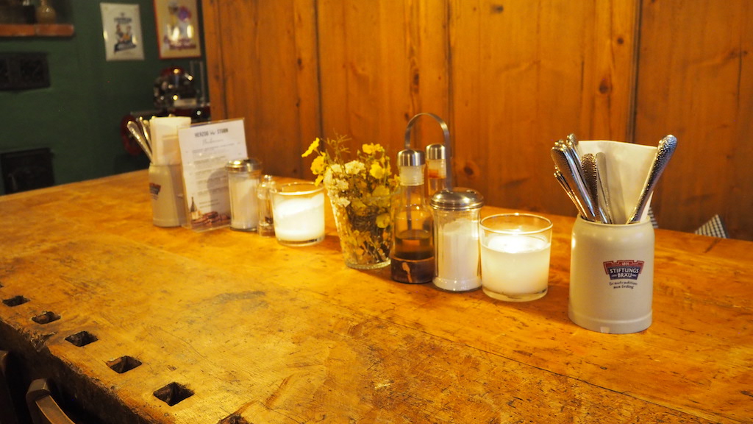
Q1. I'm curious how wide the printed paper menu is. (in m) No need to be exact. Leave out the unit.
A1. 0.1

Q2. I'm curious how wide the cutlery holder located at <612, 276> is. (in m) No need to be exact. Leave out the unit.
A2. 0.1

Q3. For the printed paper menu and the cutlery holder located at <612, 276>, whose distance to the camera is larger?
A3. printed paper menu

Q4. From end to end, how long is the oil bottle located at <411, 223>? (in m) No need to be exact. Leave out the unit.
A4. 0.2

